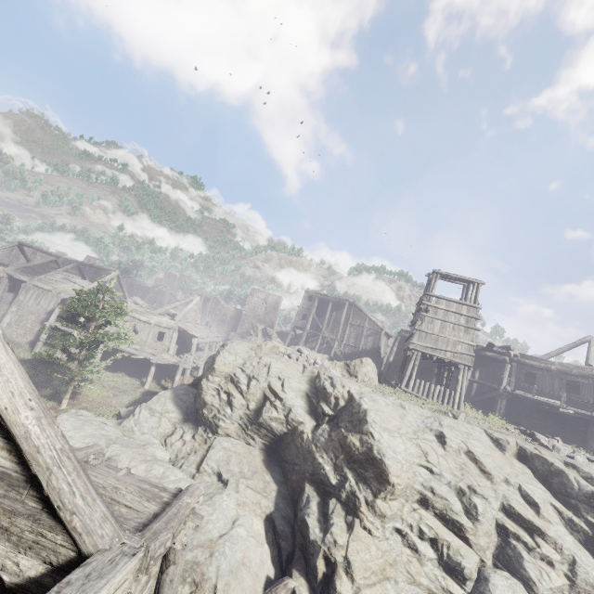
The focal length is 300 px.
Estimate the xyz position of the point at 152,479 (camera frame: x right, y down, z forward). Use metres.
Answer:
(-5.24, 6.62, 10.78)

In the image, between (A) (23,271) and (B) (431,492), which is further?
(A) (23,271)

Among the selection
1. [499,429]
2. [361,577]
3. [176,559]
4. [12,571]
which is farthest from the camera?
[499,429]

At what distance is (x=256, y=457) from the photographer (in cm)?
1245

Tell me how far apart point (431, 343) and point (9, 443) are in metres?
19.4

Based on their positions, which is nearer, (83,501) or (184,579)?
(83,501)

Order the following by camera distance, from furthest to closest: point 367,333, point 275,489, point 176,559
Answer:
point 367,333
point 275,489
point 176,559

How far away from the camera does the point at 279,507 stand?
10.8 meters

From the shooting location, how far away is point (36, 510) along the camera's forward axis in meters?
3.58

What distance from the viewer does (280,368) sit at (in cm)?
1426

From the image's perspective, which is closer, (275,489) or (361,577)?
(361,577)

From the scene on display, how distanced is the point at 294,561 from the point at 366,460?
11.8ft

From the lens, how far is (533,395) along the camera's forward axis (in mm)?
20297

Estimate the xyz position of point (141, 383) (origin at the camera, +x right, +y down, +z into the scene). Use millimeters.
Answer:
(-13225, 7382, 25266)

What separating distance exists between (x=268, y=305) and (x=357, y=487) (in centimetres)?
4530

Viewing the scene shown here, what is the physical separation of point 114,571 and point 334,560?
745 cm

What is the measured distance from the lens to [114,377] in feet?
80.9

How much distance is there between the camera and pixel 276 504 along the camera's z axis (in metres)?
10.8

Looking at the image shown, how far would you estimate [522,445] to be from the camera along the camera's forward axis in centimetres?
1269

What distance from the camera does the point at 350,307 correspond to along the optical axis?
41625 mm

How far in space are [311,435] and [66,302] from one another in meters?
25.0

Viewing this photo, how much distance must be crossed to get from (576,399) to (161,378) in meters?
32.1

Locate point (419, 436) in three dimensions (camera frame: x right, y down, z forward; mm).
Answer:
(4594, 5258, 11180)
